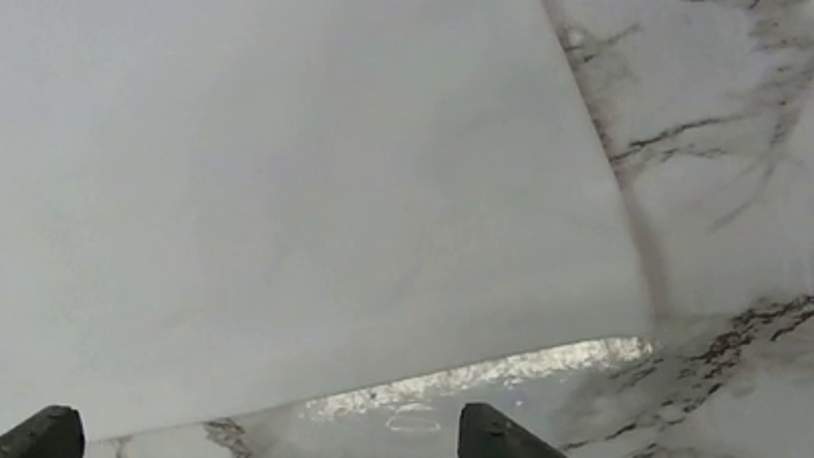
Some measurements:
To line the gripper up with the fabric at (136, 126), it needs to move 52 mm left.
The fabric at (136, 126) sits 288 mm from the camera.
